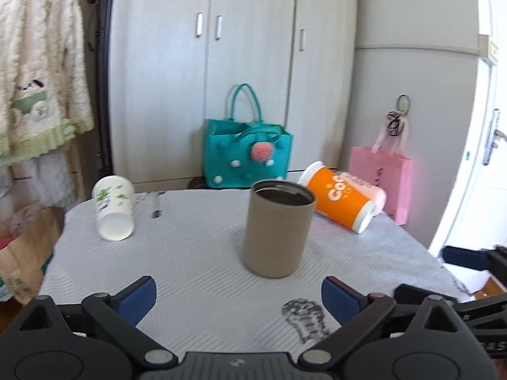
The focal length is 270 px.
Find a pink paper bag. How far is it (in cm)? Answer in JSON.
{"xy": [387, 169], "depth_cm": 90.1}
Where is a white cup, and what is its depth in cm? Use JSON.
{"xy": [113, 192], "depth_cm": 35.8}
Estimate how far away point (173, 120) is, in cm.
92.0
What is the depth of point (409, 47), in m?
0.731
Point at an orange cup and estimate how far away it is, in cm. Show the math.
Pixel: (339, 200)
Endpoints: (323, 214), (348, 182)
Span in pixels = √((348 - 323)² + (214 - 182)²) = 41 px
True span ≈ 7.1 cm
Distance from the camera = focal length × true span / span in pixels = 270 × 7.1 / 41 = 46.8 cm
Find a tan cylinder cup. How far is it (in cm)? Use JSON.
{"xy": [281, 207], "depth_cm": 26.8}
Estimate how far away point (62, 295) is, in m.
0.254
